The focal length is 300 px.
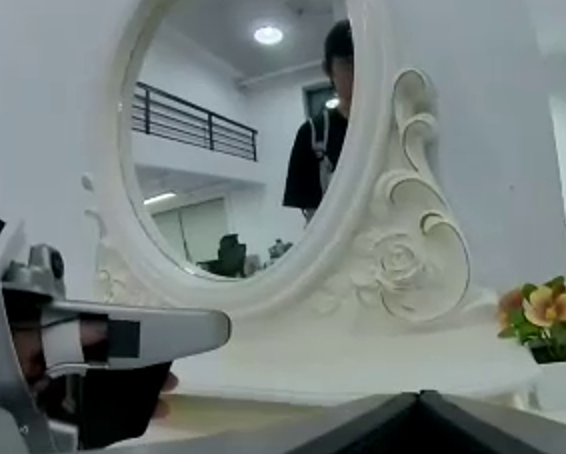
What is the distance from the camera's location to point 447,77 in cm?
32.4

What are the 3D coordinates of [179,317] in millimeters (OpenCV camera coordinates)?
(-57, 46, 168)

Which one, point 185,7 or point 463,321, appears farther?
point 185,7

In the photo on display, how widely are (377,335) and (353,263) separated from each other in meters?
0.098

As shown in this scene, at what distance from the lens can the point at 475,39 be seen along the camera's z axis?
12.14 inches

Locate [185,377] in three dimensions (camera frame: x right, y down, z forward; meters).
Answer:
(-0.136, 0.185, 0.389)

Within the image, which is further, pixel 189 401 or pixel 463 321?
pixel 189 401

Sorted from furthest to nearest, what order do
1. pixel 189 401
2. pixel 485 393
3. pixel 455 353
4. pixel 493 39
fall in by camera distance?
pixel 189 401 → pixel 493 39 → pixel 455 353 → pixel 485 393

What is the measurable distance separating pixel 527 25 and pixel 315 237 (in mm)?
414

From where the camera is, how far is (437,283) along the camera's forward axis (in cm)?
31.6

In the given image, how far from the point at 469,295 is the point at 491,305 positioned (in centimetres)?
3.1

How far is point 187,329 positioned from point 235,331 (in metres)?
0.290

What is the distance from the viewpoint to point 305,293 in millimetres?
396

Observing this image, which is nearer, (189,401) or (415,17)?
(415,17)

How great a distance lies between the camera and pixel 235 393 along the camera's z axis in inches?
12.67

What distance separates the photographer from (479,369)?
0.701 ft

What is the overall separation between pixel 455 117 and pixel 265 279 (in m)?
0.319

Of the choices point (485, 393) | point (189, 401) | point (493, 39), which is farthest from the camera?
point (189, 401)

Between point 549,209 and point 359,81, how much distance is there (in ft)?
0.969

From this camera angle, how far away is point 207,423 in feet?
1.390

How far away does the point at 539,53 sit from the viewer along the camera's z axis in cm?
27.6

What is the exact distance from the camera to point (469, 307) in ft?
0.978

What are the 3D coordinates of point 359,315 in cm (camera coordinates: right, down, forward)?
(9.0, 11.1, 36.6)
